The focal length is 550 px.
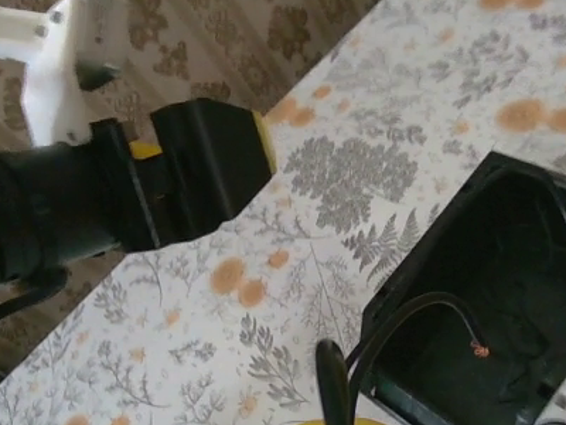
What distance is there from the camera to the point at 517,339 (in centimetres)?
35.6

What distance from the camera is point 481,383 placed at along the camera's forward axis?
0.35 meters

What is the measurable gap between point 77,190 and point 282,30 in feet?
1.71

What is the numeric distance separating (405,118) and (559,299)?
0.25m

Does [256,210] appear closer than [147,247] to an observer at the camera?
No

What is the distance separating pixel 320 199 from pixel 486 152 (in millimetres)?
159

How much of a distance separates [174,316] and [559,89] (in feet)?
1.34

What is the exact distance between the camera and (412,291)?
0.35m

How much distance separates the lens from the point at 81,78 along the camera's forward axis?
0.905 ft

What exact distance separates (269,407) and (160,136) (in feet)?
0.81

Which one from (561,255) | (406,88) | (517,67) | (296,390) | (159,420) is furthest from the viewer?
(406,88)

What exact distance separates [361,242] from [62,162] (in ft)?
0.92

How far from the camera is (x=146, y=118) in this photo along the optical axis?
0.66 metres

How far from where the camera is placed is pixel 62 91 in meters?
0.27

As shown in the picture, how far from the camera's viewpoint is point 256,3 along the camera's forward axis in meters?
0.68

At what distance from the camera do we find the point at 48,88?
10.57 inches

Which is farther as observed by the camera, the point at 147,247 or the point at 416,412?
the point at 416,412

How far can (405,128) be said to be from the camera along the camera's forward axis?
534 mm

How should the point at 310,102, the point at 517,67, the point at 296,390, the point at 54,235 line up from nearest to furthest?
the point at 54,235 → the point at 296,390 → the point at 517,67 → the point at 310,102

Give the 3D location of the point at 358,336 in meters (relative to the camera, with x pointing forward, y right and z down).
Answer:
(0.423, 0.059, 0.096)

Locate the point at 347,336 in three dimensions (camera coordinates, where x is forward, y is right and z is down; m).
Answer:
(0.428, 0.051, 0.097)

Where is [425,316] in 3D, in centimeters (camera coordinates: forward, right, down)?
(37.0, 9.8, 7.2)

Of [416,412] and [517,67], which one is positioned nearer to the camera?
[416,412]
